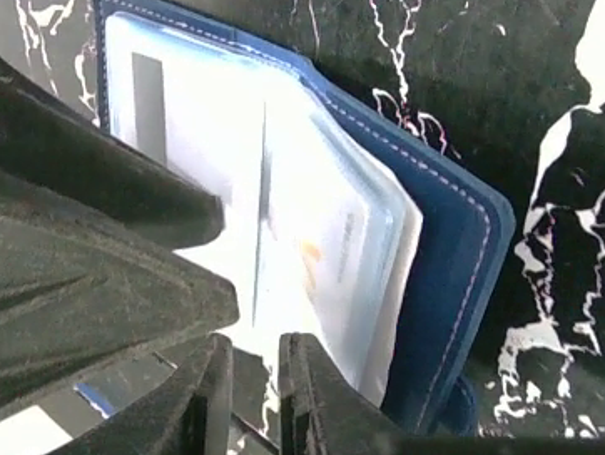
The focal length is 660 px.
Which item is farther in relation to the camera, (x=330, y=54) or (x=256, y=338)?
(x=256, y=338)

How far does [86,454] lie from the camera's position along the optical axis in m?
0.075

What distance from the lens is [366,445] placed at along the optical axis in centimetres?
7.9

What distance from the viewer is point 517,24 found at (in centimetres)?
13.4

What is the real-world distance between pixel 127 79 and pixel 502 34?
0.368ft

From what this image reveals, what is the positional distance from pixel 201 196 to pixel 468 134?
0.080 metres

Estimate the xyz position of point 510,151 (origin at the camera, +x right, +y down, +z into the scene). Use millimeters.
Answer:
(45, -16, 145)

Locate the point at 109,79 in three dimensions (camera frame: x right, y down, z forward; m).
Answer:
(-0.059, -0.045, 0.204)

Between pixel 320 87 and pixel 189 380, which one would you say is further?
pixel 320 87

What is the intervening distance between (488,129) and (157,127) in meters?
0.102

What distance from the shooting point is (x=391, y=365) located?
0.155 meters

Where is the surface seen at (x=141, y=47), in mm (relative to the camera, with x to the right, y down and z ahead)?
(-46, -51, 191)

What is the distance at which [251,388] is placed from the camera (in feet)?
0.808

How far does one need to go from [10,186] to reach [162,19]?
0.085 meters

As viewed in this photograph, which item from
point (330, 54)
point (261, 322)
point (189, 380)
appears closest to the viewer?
point (189, 380)

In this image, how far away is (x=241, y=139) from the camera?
18.4 centimetres

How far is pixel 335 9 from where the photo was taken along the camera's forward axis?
16.0cm

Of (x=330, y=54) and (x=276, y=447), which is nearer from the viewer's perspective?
(x=330, y=54)

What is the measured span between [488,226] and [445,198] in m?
0.011

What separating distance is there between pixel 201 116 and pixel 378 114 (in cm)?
5.5

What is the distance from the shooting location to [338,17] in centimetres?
16.0

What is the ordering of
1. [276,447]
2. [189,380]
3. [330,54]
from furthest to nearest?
[276,447]
[330,54]
[189,380]

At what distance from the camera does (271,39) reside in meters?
0.176
